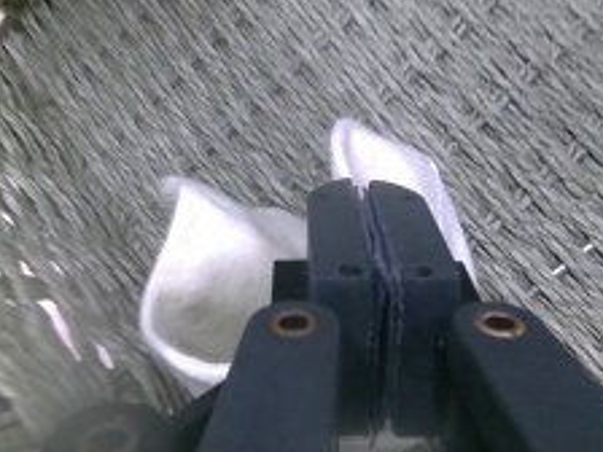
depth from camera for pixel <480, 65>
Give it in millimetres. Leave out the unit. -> 175
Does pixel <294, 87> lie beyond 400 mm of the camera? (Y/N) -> N
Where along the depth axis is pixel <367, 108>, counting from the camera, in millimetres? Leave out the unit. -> 182
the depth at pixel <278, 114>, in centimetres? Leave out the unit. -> 18.9
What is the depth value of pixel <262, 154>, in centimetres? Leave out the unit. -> 19.0
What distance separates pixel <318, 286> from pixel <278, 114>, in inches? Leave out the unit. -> 4.6
